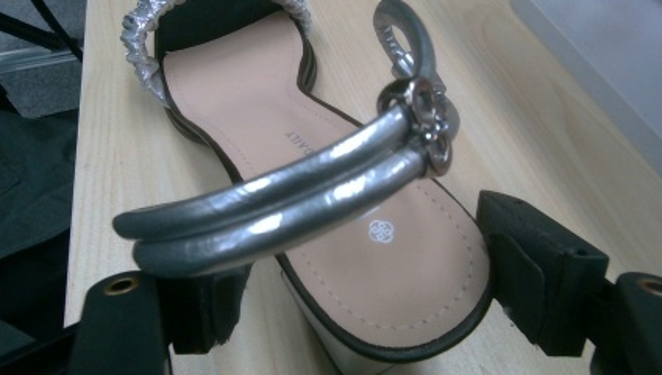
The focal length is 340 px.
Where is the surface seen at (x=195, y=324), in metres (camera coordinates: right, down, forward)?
(-0.028, 0.029, 0.070)

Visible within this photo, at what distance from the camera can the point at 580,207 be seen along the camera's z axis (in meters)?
0.154

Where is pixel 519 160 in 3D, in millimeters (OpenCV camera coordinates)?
(92, -13, 165)

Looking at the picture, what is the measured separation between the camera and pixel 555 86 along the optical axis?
0.622 feet

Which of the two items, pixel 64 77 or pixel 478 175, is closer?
pixel 478 175

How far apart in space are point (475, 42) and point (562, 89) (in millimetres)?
56

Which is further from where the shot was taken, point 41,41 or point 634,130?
point 41,41

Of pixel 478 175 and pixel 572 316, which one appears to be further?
pixel 478 175

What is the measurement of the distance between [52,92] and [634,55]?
1.335 meters

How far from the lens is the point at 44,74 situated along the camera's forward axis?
1.065m

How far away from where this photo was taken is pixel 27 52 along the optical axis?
107.2 cm

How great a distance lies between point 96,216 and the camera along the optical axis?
152mm

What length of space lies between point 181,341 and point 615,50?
0.260 m

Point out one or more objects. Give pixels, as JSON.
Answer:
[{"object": "silver ankle strap", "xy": [289, 200]}]

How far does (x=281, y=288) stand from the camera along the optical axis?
5.40 inches

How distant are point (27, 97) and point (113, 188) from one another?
1.210m

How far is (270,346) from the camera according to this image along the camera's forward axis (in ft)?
0.416

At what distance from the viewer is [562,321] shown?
6.9cm
